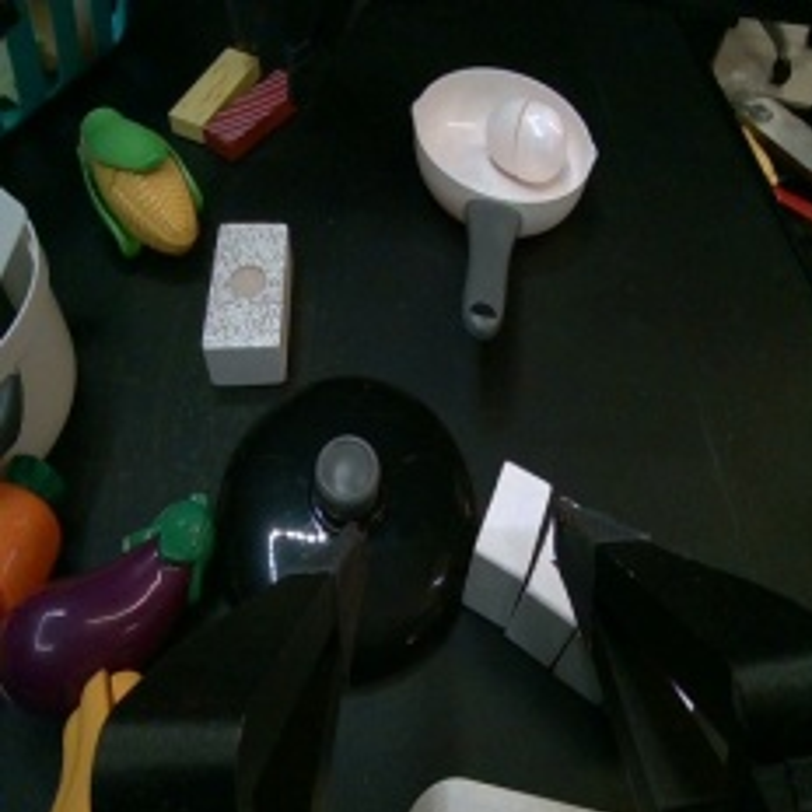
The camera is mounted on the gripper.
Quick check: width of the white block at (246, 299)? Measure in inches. Something like 1.5in.
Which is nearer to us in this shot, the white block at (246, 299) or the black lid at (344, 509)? The black lid is nearer the lens.
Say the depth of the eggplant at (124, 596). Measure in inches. I'd estimate 7.3in.
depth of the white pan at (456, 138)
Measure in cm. 37.9cm or so.
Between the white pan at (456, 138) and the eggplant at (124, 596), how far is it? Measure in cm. 30.2cm or so.
